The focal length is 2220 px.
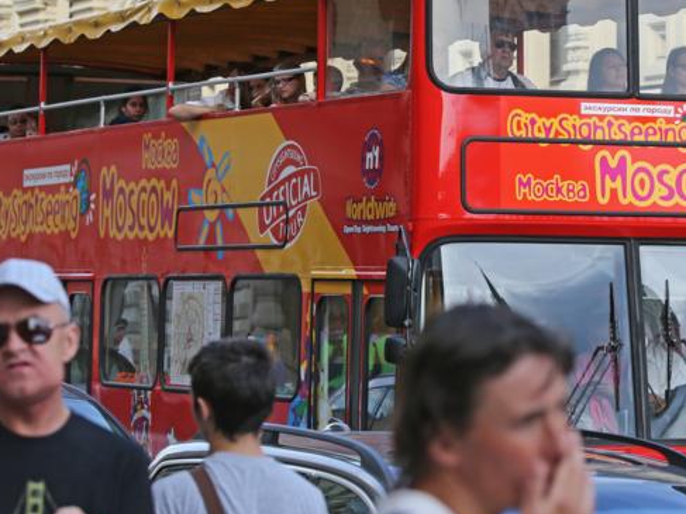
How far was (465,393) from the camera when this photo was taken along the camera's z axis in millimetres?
2954

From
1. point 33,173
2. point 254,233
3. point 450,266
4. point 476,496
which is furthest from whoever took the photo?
point 33,173

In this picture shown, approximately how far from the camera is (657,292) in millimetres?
12605

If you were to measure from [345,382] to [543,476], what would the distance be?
10.6 metres

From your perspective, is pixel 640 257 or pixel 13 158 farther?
pixel 13 158

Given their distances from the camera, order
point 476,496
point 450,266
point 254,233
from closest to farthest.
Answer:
point 476,496 → point 450,266 → point 254,233

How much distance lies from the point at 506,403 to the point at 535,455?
0.08 meters

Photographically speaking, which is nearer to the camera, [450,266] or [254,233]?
[450,266]

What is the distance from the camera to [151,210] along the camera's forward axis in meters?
16.2

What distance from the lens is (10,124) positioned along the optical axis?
756 inches

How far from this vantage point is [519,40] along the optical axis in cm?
1294

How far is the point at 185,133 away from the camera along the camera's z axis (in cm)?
1573

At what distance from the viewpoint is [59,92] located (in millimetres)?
19301

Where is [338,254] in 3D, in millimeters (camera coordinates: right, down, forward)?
(-26, -17, 13575)

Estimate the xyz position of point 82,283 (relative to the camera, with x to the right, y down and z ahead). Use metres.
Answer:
(-2.01, 0.21, 17.18)

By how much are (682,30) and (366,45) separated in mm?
1894

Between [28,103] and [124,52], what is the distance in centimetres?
186

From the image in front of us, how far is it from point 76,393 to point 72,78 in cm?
841

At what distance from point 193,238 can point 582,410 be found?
4.16 meters

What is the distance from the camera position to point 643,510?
6.78m

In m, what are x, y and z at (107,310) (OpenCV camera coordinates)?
(-1.77, 0.40, 16.74)

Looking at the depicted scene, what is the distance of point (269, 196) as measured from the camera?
1440 centimetres

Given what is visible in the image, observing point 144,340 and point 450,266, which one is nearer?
point 450,266
